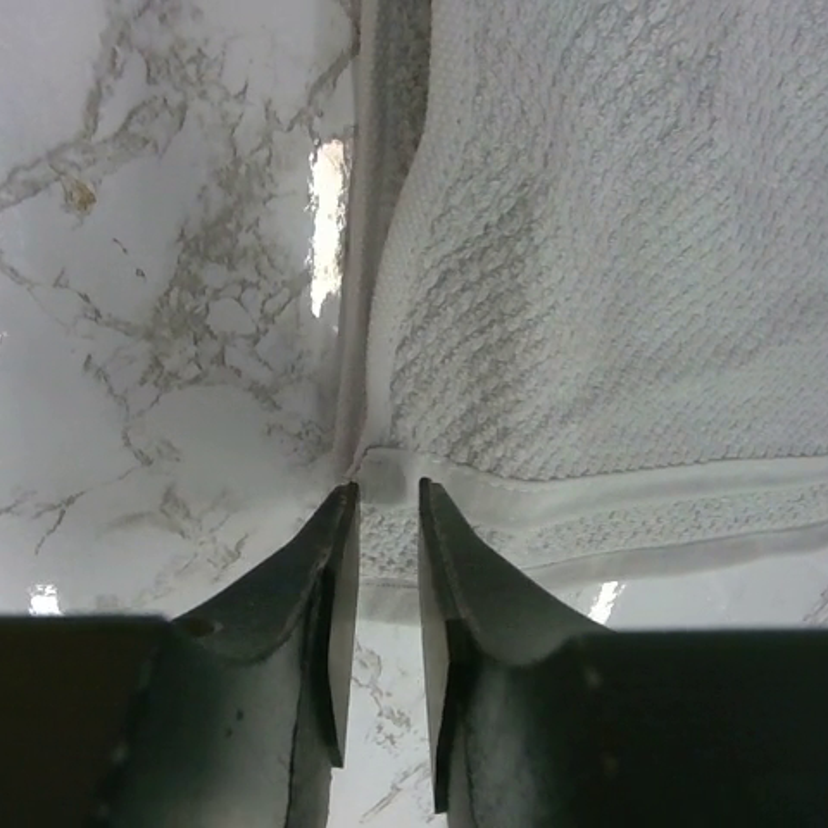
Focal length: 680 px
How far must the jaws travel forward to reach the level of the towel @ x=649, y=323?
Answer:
approximately 4.0 centimeters
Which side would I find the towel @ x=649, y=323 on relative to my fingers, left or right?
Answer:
right
